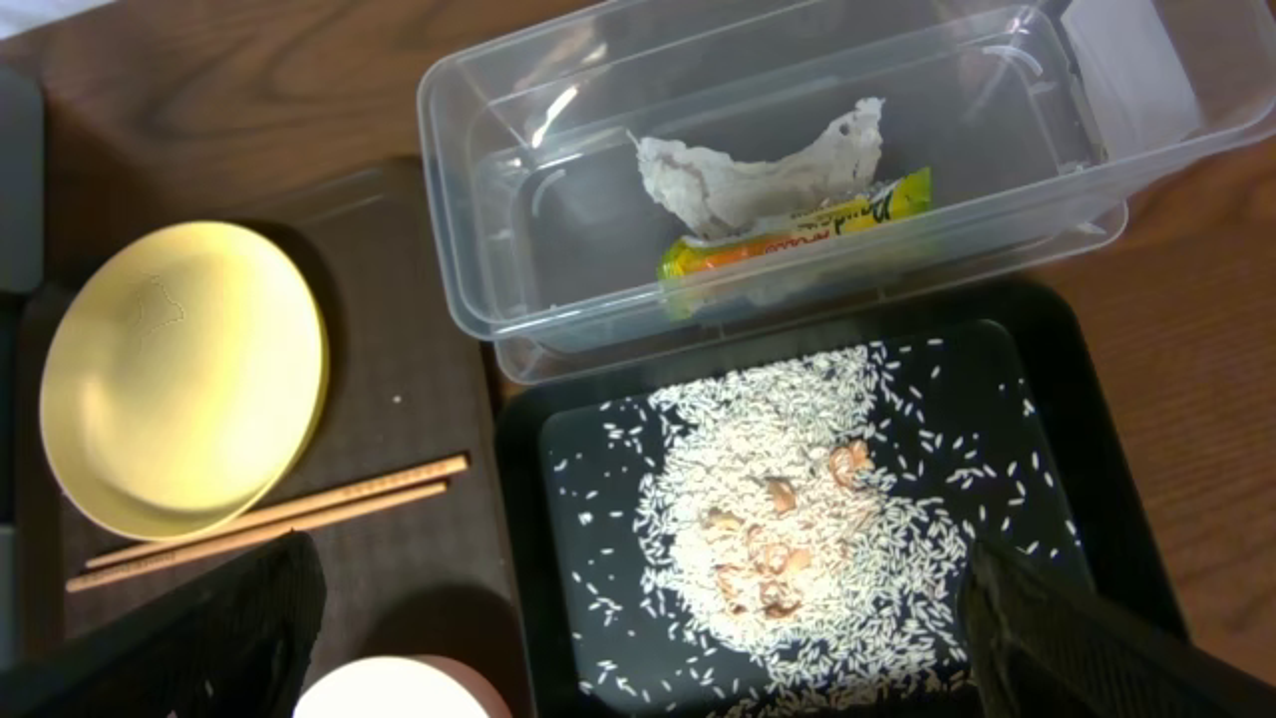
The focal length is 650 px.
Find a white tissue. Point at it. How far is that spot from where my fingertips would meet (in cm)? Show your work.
Where the fingertips would meet: at (630, 594), depth ≈ 9.5 cm
White tissue: at (714, 190), depth ≈ 33.2 cm
Forward = object depth - fingertip depth = 33.2 - 9.5 = 23.7 cm
Right of the fingertips ≈ 4.3 cm
Down from the fingertips ≈ -12.0 cm
Distance = sqrt(forward^2 + right^2 + down^2) = sqrt(23.7^2 + 4.3^2 + (-12.0)^2) = 26.9 cm
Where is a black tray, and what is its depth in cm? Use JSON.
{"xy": [1011, 316], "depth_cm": 30.8}
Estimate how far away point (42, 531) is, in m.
0.387
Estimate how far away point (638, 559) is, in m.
0.329
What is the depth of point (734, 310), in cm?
32.2
